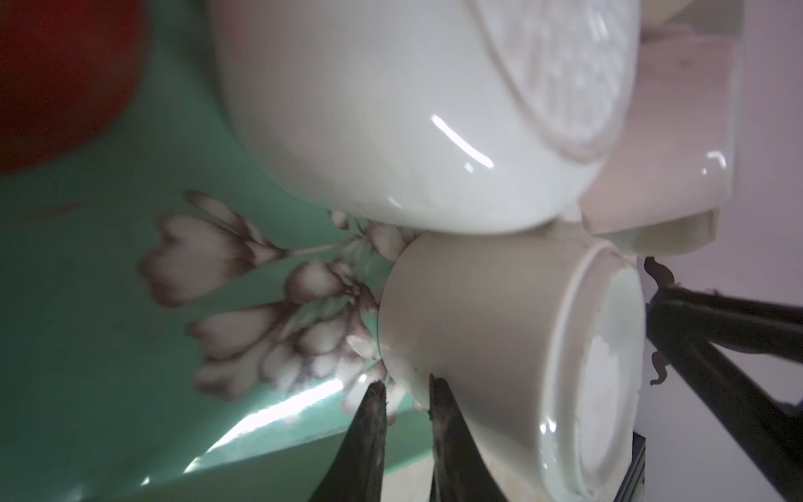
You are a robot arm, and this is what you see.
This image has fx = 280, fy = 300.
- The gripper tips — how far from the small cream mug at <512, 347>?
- 4.1 cm.
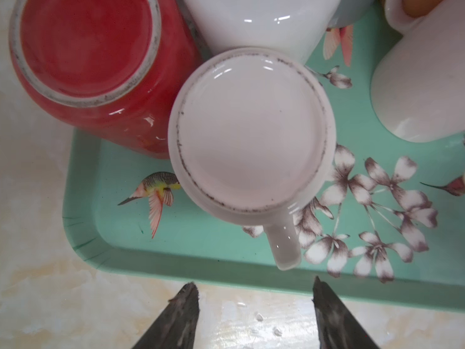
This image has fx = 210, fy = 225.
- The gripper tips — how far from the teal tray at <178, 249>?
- 10.4 cm.
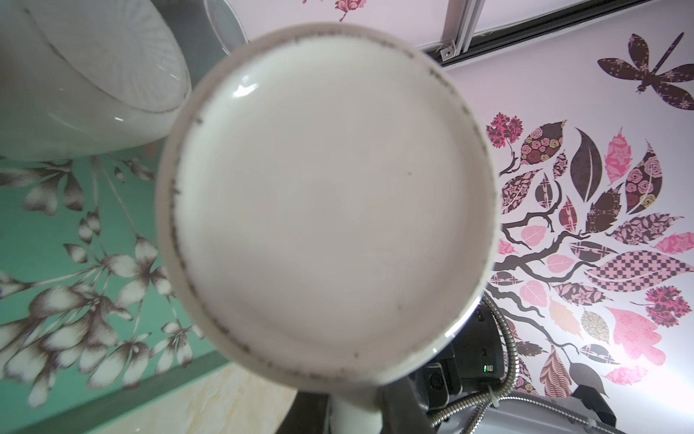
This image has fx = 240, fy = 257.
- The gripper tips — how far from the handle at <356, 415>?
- 2.6 cm.
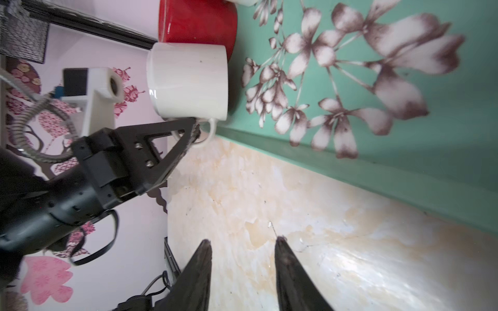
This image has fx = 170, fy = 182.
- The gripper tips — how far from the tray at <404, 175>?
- 9.1 cm.
